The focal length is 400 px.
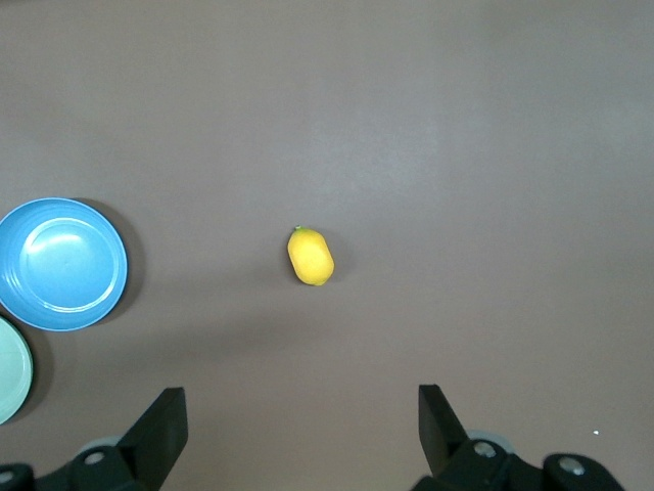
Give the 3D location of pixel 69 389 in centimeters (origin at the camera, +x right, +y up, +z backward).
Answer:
(-41.0, -22.4, -61.9)

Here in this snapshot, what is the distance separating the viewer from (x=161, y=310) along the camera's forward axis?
2.016 ft

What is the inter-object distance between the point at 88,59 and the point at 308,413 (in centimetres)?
63.6

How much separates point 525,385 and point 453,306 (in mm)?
188

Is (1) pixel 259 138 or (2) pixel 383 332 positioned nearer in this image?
(1) pixel 259 138

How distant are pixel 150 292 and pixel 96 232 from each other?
11.8 centimetres

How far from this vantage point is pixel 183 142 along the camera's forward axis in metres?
0.592

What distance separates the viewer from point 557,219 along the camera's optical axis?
2.077 ft

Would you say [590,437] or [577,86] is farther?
[590,437]

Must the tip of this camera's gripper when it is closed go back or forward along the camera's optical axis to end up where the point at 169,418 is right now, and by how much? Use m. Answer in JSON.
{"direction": "back", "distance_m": 0.031}

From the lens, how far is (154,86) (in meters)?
0.583

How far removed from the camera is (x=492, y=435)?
2.175 ft

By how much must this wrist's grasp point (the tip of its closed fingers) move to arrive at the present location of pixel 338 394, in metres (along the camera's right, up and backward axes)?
(0.026, -0.180, -0.478)

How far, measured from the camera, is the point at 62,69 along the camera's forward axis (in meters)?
0.574

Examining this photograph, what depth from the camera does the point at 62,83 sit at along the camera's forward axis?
57.6 cm

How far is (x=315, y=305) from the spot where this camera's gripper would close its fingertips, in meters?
0.464

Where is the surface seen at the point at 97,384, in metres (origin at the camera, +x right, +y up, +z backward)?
(-0.367, -0.217, -0.620)

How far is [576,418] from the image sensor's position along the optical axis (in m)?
0.669

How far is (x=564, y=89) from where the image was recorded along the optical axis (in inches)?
24.17

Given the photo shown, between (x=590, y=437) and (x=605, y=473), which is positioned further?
(x=590, y=437)

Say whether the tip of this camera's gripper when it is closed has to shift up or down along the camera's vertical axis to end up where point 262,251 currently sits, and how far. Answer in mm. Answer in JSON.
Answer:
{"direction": "up", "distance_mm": 54}

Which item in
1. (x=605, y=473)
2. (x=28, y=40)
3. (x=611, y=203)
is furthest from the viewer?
(x=611, y=203)

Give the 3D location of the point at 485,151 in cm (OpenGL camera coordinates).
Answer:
(24.5, 14.9, -61.7)

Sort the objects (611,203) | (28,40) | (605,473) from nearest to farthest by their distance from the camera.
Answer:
(605,473) < (28,40) < (611,203)

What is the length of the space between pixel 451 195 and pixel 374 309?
0.709 feet

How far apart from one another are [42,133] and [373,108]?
495 millimetres

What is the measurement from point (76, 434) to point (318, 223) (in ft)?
1.683
